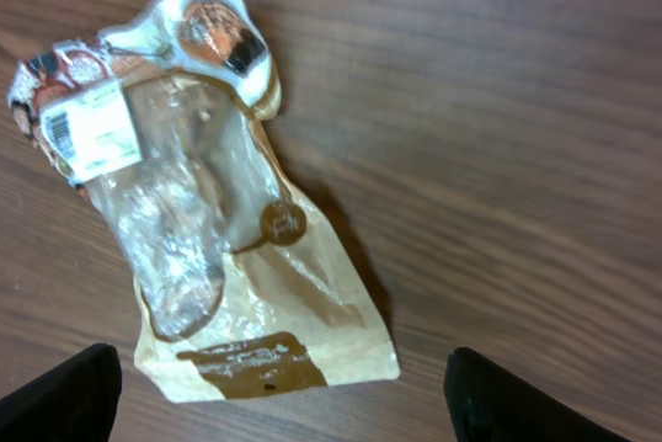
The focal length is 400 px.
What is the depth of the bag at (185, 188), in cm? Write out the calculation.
True size ≈ 20.1 cm
Endpoints: (117, 27), (273, 393)
Apparent size = √((273 − 117)² + (393 − 27)²) = 398 px
Distance = focal length × true size ÷ apparent size = 400 × 20.1 ÷ 398 = 20.2 cm
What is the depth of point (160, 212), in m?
0.195
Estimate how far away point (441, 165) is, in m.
0.190
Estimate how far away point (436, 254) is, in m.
0.203
